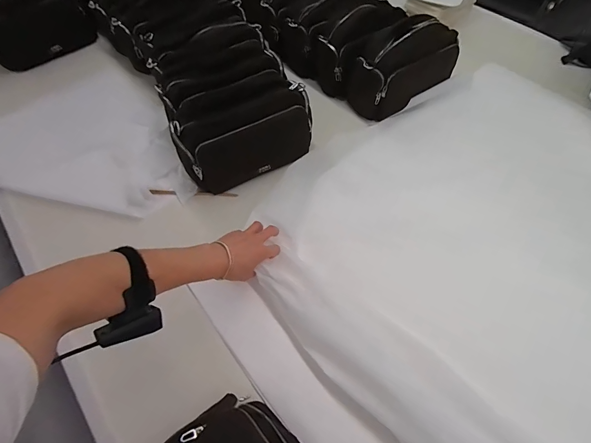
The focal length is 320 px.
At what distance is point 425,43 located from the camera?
2.189ft

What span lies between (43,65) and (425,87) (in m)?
1.008

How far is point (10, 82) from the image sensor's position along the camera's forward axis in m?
0.845

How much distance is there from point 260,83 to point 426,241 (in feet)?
1.506

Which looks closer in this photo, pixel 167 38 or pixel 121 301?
pixel 121 301

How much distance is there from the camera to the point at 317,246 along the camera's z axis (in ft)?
1.976

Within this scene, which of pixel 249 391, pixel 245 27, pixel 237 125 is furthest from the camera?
pixel 245 27

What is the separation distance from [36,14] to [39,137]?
0.423m

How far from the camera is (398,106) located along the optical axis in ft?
2.363

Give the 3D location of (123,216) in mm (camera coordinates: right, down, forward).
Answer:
(-326, -11, 630)

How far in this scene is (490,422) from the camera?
461 mm

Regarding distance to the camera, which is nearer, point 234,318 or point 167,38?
point 234,318

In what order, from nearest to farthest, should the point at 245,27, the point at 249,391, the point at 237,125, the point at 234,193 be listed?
1. the point at 249,391
2. the point at 237,125
3. the point at 234,193
4. the point at 245,27

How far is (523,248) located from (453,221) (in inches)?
5.23

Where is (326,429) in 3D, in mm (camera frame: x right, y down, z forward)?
(46, 299, 483)

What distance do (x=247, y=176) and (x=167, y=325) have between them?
12.09 inches

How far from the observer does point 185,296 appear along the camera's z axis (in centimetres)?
52.2

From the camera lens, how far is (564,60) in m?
0.849

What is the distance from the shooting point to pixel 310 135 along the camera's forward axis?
2.282 ft

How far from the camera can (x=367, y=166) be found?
715mm

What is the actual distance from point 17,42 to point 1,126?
26.3 cm

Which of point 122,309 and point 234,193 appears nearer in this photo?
point 122,309

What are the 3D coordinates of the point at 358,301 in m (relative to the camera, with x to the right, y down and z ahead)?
(0.108, 0.134, 0.555)
